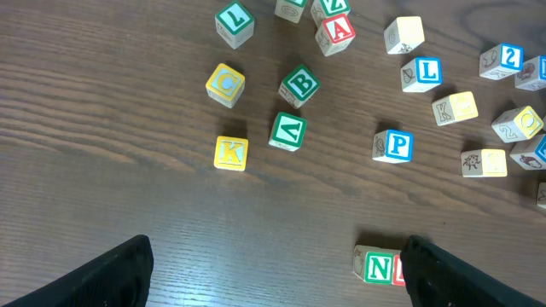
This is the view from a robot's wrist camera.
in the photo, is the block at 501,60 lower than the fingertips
No.
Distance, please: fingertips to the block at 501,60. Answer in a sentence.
Right now, the block at 501,60 is 37.6 cm from the gripper tips.
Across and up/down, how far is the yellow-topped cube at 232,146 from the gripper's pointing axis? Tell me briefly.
Shift 4.1 cm left and 3.9 cm down.
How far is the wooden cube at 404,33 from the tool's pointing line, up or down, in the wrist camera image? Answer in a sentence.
In the wrist camera image, the vertical offset of the wooden cube at 404,33 from the gripper's pointing line is 5.8 cm up.
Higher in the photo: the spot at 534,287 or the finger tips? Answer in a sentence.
The finger tips are higher in the photo.
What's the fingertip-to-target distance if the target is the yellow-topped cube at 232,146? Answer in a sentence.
The yellow-topped cube at 232,146 lies roughly 18.2 cm from the fingertips.
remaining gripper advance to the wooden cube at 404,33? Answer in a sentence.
Looking down the gripper's axis, the fingertips are behind the wooden cube at 404,33 by 26.4 cm.
